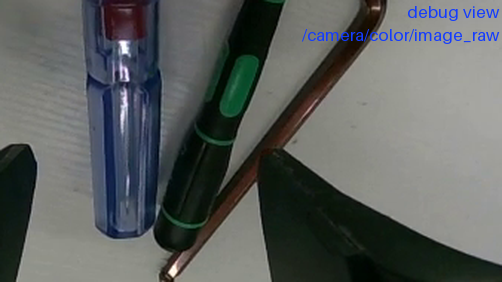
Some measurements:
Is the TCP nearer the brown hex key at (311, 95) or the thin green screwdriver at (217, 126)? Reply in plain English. The fingertips lie closer to one of the brown hex key at (311, 95) and the thin green screwdriver at (217, 126): the thin green screwdriver.
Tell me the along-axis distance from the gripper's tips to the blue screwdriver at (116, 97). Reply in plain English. Along the tool axis, the blue screwdriver at (116, 97) sits beyond the tool tip by 0.6 inches.
